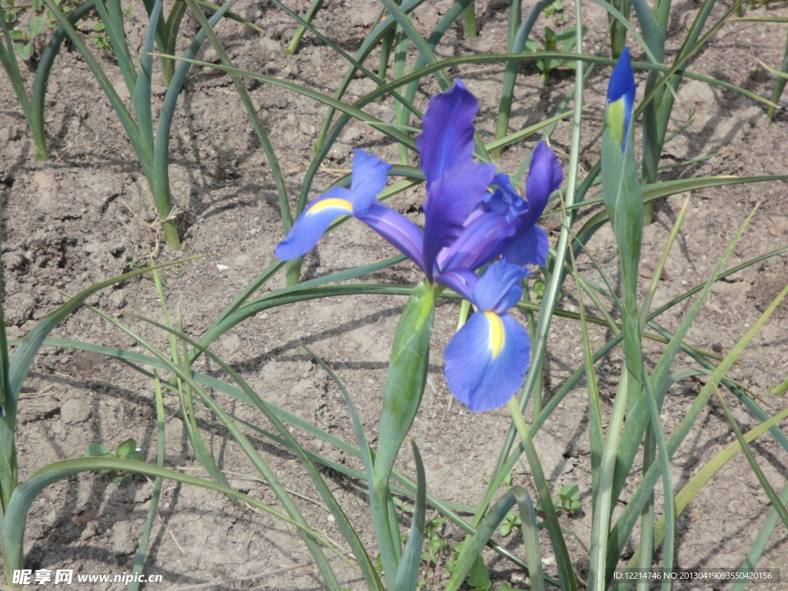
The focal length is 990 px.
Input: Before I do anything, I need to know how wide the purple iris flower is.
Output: About 97 millimetres
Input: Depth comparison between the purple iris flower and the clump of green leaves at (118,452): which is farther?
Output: The clump of green leaves
